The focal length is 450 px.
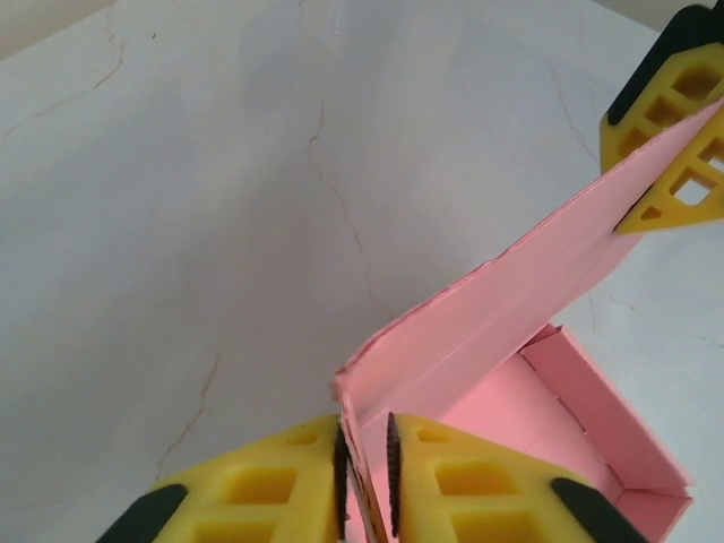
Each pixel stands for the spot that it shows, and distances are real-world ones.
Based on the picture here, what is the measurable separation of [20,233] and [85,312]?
71 millimetres

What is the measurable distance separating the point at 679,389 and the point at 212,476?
0.34 metres

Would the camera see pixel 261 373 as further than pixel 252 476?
Yes

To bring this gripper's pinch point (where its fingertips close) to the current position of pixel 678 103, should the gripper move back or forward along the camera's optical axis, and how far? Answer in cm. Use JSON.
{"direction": "forward", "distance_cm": 4.5}

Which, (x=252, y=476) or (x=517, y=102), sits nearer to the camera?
(x=252, y=476)

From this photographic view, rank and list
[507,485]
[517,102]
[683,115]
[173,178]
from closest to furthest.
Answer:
[507,485], [683,115], [173,178], [517,102]

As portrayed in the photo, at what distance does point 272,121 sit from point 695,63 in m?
0.29

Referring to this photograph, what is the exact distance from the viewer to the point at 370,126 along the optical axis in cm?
37.8

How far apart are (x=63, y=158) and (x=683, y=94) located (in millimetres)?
351

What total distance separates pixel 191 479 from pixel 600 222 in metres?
0.13

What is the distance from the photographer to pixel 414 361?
0.323 ft

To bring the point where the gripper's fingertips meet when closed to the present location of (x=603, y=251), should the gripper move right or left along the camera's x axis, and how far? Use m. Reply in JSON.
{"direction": "right", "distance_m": 0.093}

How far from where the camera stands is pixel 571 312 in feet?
1.05

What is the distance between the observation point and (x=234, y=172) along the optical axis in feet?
1.07

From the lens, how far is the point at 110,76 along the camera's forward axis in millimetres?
351

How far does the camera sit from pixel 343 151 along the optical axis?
1.174 feet

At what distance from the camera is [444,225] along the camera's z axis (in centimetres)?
33.9

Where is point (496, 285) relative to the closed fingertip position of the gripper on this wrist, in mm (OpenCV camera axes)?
(29, -32, 7)

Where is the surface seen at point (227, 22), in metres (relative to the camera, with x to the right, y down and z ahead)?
(-0.126, -0.233, 0.414)

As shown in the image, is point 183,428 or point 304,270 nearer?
point 183,428

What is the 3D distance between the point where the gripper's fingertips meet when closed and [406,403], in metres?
0.04

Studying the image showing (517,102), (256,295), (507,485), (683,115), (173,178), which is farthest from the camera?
(517,102)

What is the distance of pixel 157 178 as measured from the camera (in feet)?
1.02

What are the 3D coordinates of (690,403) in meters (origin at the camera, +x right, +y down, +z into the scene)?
(0.224, 0.090, 0.300)

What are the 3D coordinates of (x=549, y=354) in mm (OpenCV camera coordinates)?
(113, 51, 268)

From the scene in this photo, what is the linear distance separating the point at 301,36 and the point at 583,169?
29.2 centimetres

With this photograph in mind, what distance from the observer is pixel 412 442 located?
0.08m
